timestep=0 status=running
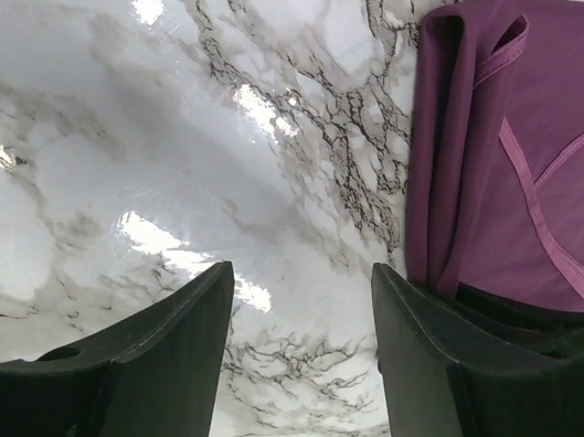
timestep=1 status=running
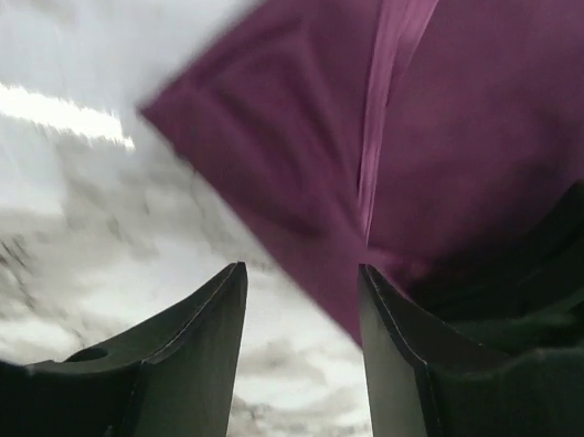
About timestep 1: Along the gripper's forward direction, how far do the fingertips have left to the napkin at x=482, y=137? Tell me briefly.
7.8 centimeters more.
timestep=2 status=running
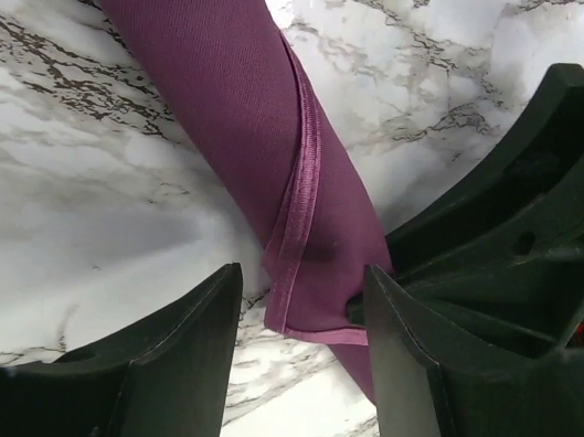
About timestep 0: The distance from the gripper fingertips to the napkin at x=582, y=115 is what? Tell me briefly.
It's 24.1 centimeters.
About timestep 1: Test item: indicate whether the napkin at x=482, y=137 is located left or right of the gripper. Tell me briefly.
Right for the napkin at x=482, y=137.
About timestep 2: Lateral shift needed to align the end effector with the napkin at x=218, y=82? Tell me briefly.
2.3 centimeters left to line up with the napkin at x=218, y=82.
